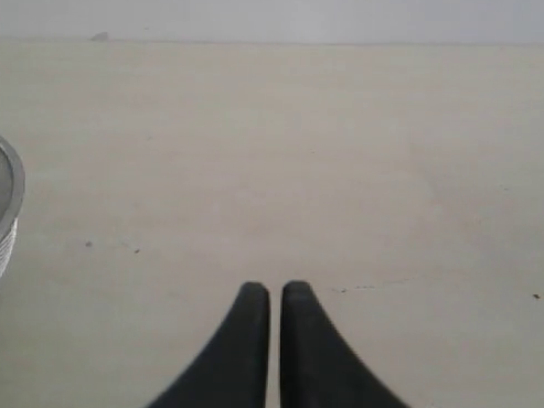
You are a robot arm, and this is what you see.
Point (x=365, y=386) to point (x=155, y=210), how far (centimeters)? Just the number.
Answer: 34.1
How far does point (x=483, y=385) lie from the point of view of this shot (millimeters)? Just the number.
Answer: 287
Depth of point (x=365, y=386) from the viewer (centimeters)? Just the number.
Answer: 7.6
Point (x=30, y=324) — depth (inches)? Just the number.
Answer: 12.6
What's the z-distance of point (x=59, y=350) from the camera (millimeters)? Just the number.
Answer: 306
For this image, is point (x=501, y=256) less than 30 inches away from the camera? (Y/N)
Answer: Y
